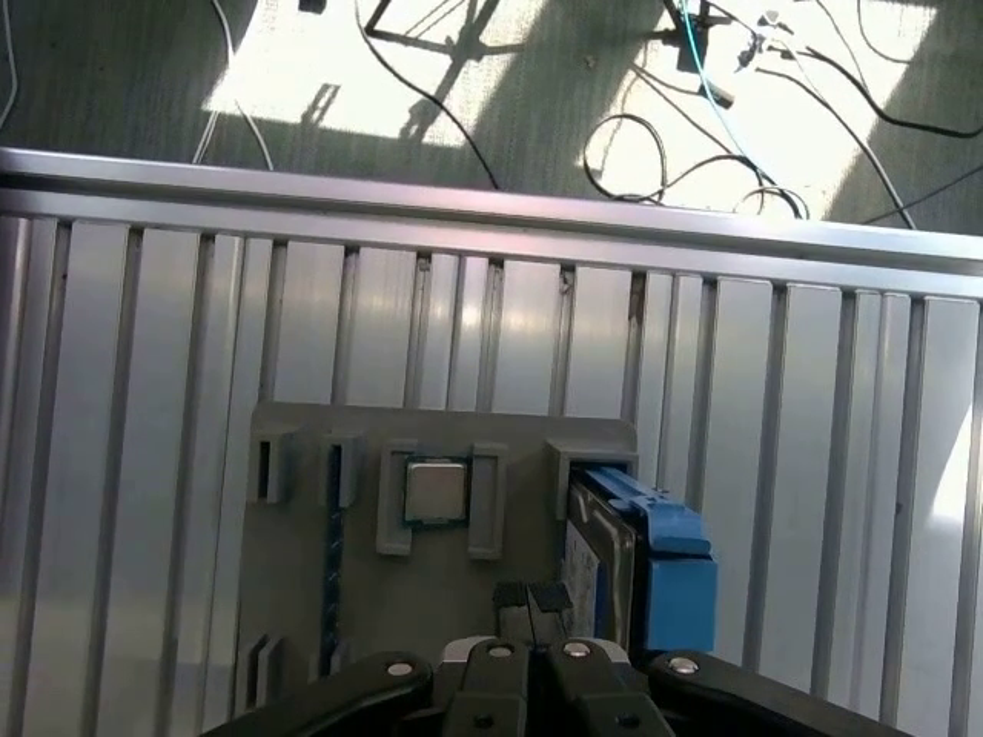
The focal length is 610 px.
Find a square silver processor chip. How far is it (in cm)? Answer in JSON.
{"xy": [435, 479], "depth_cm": 31.6}
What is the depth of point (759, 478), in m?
0.339
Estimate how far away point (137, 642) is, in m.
0.329
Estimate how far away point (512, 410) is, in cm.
33.5
